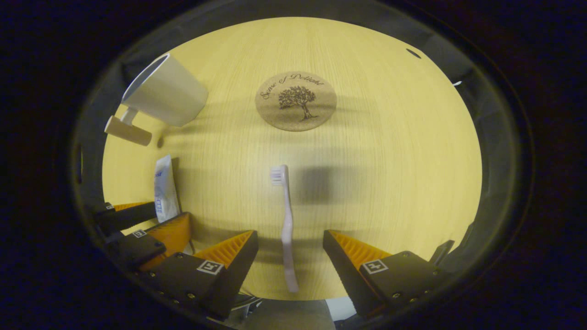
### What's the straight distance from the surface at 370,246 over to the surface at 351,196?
~2.4 in.

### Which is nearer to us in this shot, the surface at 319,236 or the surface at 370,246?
The surface at 370,246.

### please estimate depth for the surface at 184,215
~5.8 in.

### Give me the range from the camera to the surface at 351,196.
~5.5 in.

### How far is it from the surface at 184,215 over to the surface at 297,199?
~5.5 in.

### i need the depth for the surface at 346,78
~6.0 in.

